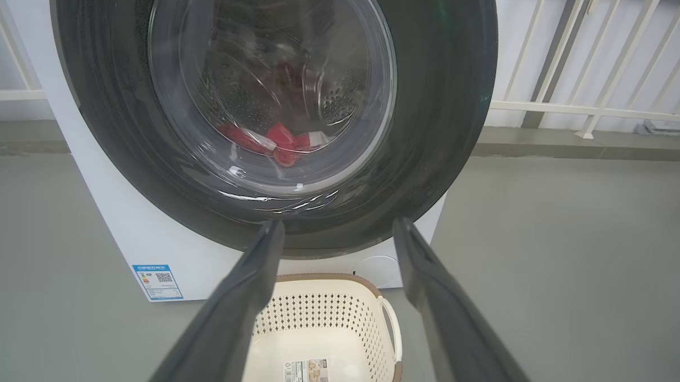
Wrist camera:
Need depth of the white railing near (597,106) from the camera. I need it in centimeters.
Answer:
151.6
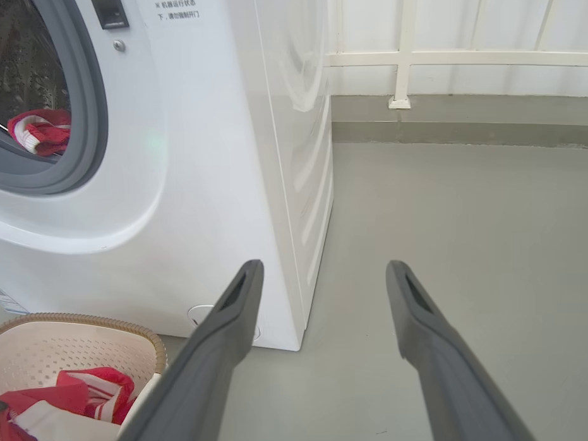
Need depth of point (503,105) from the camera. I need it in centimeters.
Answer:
104.6
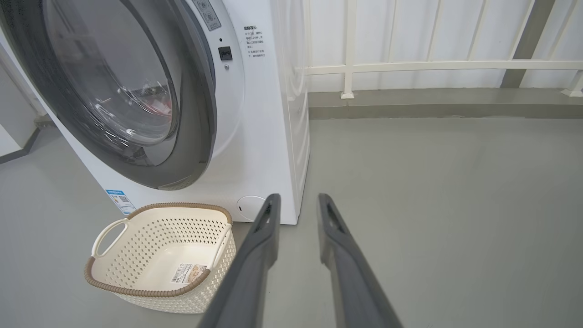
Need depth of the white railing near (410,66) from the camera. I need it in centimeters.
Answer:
117.4
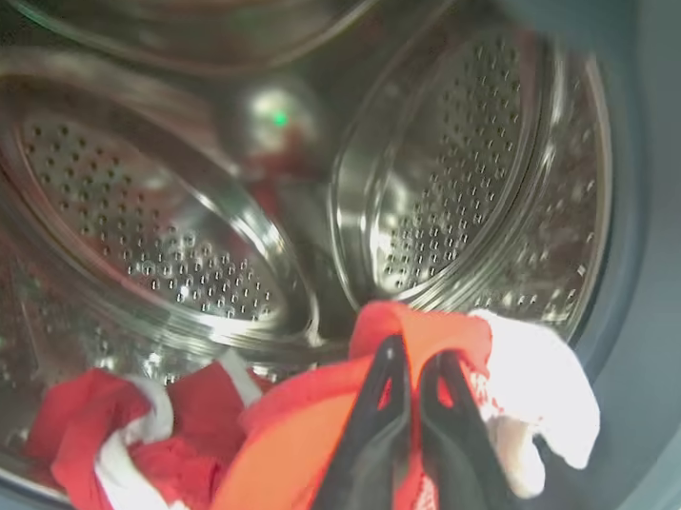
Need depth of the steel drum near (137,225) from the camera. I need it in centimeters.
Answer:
49.3
